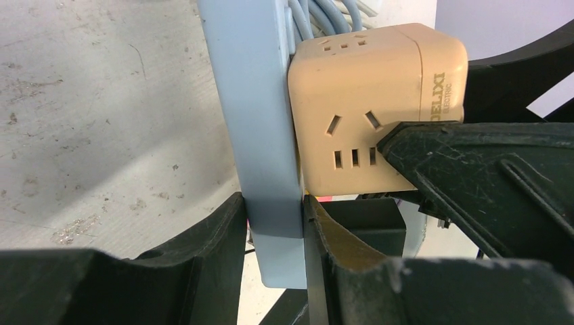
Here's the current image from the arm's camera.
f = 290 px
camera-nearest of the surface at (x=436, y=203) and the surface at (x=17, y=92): The surface at (x=436, y=203).
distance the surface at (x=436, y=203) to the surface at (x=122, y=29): 17.0 cm.
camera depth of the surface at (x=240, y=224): 12.1 cm.
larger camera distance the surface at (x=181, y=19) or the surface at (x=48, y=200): The surface at (x=181, y=19).
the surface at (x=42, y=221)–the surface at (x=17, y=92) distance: 6.4 cm.
